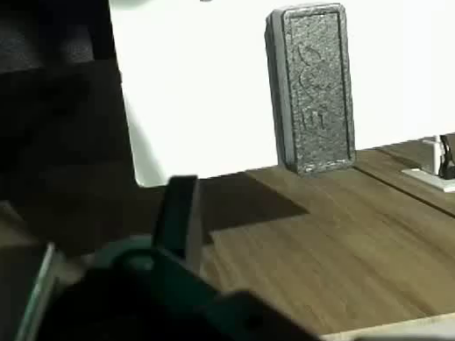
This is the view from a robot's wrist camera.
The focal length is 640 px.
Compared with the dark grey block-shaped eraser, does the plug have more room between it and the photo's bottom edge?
No.
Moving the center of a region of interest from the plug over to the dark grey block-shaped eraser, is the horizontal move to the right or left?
Left.
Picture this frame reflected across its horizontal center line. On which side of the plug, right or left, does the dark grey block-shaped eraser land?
Left.
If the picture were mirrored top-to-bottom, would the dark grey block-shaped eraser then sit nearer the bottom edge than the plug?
Yes.
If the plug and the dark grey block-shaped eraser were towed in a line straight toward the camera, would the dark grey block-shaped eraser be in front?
Yes.
